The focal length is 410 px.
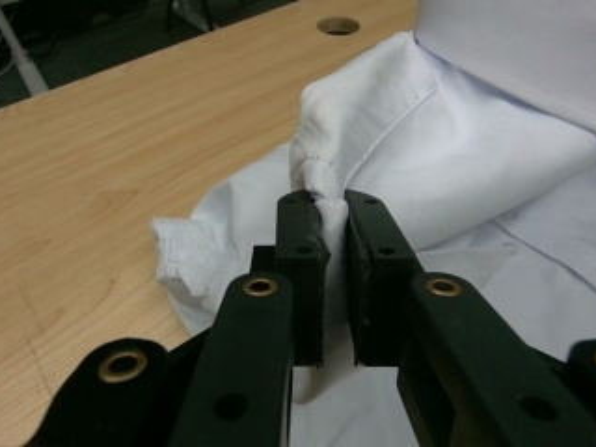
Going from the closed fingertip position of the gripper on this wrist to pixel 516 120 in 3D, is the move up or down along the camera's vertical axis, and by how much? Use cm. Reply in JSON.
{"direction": "up", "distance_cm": 5.3}

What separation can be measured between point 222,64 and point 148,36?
5.692ft

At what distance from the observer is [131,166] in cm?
31.5

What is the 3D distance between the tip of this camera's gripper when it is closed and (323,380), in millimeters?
35

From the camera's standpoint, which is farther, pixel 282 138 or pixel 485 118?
pixel 282 138

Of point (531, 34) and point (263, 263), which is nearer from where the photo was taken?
point (263, 263)

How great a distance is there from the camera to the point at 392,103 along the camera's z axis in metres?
0.166

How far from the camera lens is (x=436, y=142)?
0.556 feet

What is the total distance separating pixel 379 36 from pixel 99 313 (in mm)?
395

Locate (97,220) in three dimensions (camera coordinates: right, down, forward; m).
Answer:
(-0.140, -0.002, 0.280)

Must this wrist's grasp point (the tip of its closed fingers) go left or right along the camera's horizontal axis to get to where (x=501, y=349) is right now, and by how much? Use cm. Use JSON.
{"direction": "right", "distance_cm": 2.1}

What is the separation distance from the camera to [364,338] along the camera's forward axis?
0.082m

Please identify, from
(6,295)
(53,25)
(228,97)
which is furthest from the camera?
(53,25)

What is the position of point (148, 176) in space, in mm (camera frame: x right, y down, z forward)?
(-115, -36, 308)

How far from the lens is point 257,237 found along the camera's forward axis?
0.702ft

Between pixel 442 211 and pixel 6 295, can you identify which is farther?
pixel 6 295

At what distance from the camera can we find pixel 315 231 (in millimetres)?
89

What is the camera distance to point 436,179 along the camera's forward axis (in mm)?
162

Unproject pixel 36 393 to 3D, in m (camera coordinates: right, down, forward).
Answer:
(-0.135, 0.088, 0.205)

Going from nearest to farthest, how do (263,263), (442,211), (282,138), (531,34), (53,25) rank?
(263,263)
(442,211)
(531,34)
(282,138)
(53,25)

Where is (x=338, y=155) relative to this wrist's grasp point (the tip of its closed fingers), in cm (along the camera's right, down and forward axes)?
(0.5, -3.0, 2.2)

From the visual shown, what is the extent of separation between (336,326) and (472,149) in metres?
0.114

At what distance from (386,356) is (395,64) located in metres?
0.135

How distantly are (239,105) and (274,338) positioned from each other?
1.092 ft

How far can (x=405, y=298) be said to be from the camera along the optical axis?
0.077 metres

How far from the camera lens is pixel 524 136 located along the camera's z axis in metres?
0.176

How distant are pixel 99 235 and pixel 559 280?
29.4 cm
